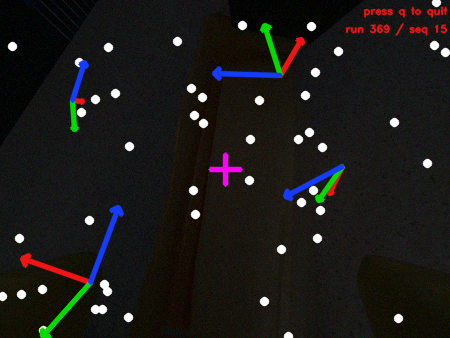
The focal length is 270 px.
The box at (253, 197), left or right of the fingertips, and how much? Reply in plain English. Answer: The sideways correction needed to align the end effector with the box at (253, 197) is 0.010 metres right.
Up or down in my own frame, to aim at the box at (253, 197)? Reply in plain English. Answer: As shown by the wrist cam, the gripper reaches the box at (253, 197) in aim by moving up.
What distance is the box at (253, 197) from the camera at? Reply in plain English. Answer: The depth at the box at (253, 197) is 0.113 metres.
